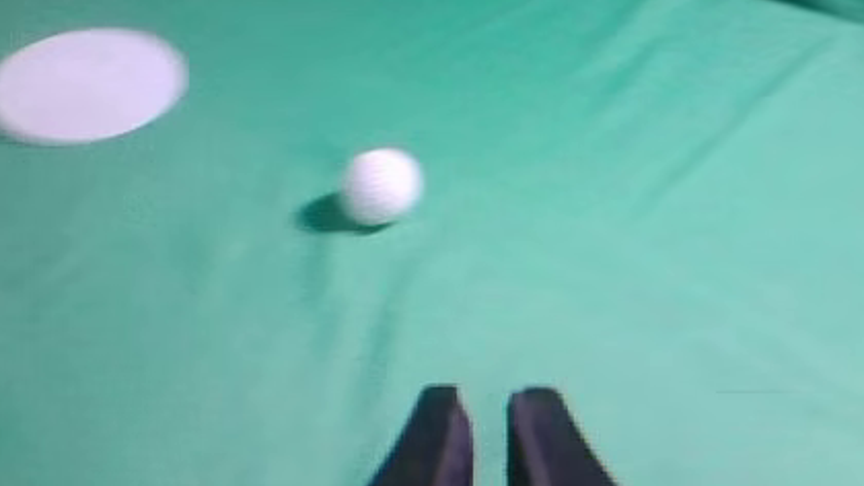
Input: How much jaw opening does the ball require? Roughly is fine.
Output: To grasp the ball, the gripper must open about 4 centimetres.
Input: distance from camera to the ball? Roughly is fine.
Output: Along the camera's viewing axis, the ball is 54 centimetres out.
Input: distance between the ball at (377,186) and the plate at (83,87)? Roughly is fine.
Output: The straight-line distance between the ball and the plate is 26 centimetres.
